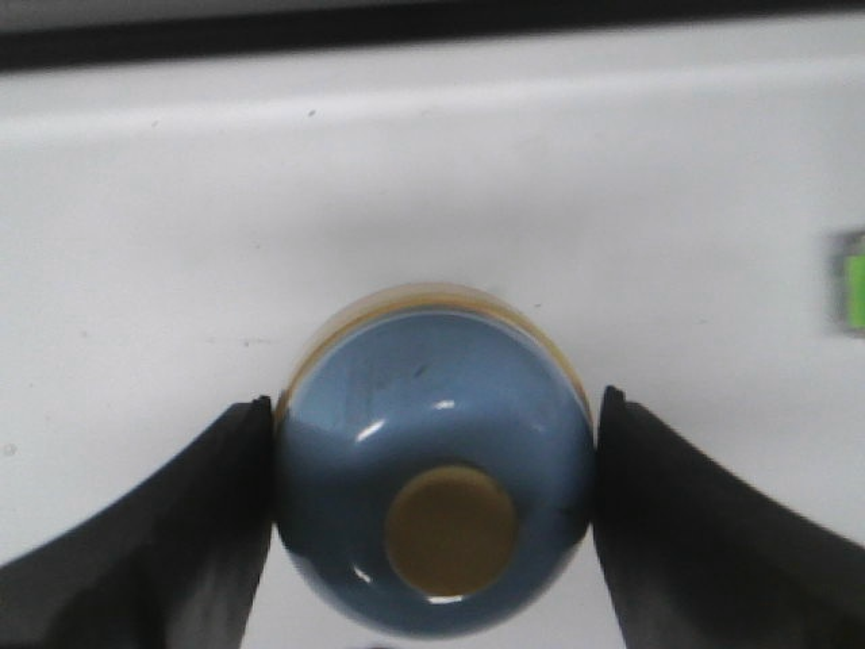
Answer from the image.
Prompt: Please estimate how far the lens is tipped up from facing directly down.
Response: 5 degrees.

